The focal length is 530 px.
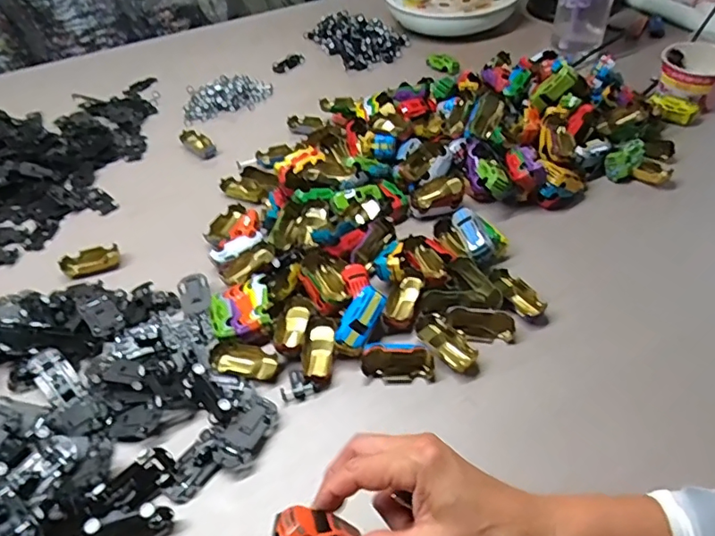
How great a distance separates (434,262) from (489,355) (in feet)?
0.41

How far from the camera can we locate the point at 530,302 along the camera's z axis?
1.778 feet

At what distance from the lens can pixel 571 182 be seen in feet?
2.06

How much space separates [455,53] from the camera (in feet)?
3.00

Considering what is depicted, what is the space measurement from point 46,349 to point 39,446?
11.4 cm

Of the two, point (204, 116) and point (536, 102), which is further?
point (204, 116)

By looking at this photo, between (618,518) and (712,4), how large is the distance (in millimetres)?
857

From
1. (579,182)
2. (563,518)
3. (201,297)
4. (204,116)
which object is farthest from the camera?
(204,116)

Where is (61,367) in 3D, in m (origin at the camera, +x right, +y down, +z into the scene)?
(-0.281, 0.095, 0.506)

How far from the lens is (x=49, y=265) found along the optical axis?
2.042 ft

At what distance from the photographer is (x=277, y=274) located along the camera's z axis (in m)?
0.55

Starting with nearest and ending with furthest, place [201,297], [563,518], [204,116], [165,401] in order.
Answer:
[563,518], [165,401], [201,297], [204,116]

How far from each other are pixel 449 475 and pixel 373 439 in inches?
2.63

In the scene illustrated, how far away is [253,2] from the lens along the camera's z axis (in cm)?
195.0

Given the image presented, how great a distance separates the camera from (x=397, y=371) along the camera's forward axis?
0.50 meters

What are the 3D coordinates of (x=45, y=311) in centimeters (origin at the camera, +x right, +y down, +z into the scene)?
(-31.8, 4.4, 54.2)

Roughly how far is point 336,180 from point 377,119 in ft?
0.41

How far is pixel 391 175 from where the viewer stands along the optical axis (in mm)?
672

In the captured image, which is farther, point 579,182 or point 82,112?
point 82,112

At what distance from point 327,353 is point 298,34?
0.74m

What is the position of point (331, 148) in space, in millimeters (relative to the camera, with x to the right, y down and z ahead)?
(-36, -161, 718)

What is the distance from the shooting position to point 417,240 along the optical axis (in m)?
0.59
